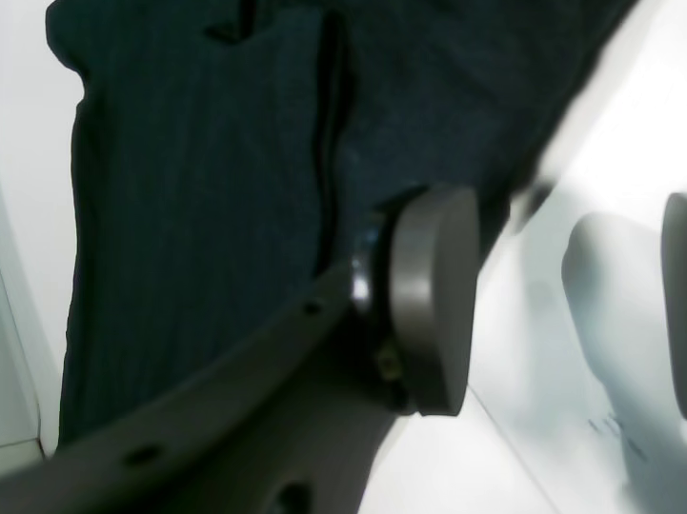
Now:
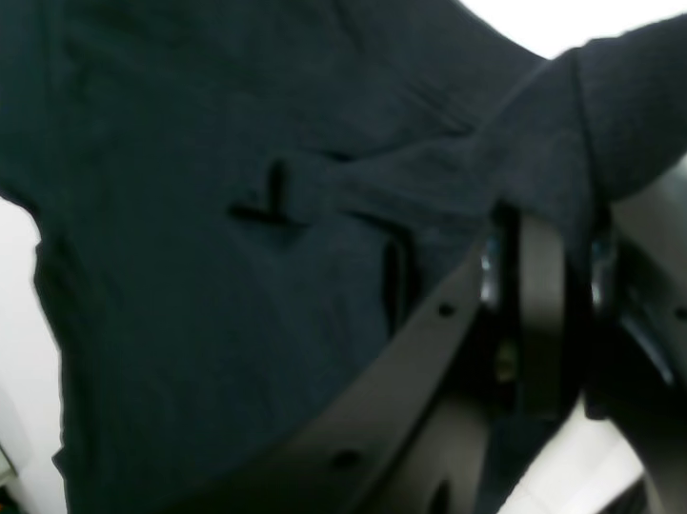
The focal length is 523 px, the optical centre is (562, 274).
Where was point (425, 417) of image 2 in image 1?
on the gripper
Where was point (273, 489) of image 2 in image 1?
on the gripper
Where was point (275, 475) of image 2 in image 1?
on the gripper
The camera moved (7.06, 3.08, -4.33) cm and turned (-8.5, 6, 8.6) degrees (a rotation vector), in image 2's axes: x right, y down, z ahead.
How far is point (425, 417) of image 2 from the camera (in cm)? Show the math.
Same point in image 1: it moves with the camera, so can't triangulate
Depth by eye ≈ 6.5 cm
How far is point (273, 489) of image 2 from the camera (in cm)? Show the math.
Same point in image 1: it moves with the camera, so can't triangulate
Depth by eye ≈ 5.2 cm
